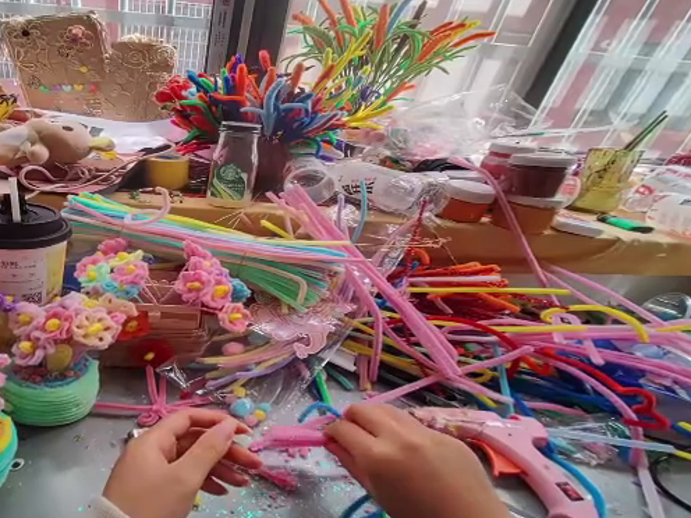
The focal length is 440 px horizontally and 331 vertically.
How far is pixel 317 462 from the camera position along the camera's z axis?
1.121 ft

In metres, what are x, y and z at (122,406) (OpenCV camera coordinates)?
(-0.178, 0.163, 0.324)

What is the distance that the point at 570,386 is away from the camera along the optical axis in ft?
1.719

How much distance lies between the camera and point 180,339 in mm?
376

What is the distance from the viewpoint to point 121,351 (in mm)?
370

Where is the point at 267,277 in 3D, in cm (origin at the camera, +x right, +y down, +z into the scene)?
(-7.3, 2.3, 41.5)

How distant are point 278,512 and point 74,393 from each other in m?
0.176

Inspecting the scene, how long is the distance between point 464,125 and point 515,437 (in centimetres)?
63.3

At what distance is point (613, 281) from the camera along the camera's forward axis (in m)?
0.818

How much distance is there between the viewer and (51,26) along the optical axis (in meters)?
0.812

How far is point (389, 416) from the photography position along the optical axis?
11.43 inches

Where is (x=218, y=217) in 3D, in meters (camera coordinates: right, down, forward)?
(-0.143, -0.064, 0.492)

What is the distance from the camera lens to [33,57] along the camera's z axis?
82.7 cm

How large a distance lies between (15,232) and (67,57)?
35.41 inches

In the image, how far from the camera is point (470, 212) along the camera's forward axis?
25.28 inches
